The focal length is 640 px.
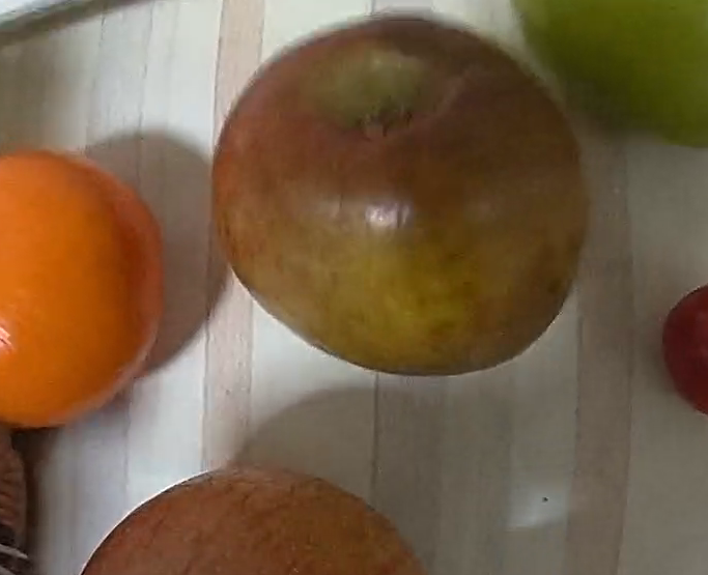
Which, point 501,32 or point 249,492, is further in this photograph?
point 501,32

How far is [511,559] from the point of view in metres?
0.13

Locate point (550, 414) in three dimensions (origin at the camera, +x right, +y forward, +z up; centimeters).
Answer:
(4.2, 13.1, -2.5)

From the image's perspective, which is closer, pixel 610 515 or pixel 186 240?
pixel 610 515

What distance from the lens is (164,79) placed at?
162 millimetres

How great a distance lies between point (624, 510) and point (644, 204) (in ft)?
0.22

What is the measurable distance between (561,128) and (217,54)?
0.10 m

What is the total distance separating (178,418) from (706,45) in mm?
139

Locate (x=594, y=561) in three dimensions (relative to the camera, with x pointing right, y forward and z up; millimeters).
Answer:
(54, 124, -56)

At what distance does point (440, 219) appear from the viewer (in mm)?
90

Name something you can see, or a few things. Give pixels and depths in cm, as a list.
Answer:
- green apple [649, 18]: 10.0 cm
- big apple [400, 194]: 9.0 cm

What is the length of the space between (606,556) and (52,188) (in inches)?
5.42

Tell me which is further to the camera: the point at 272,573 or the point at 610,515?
the point at 610,515

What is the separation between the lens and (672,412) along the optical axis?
127mm

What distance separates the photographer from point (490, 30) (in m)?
0.15

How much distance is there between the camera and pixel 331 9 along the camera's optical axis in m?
0.16

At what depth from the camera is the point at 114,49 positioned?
167 mm

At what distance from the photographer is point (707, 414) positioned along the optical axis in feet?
0.41
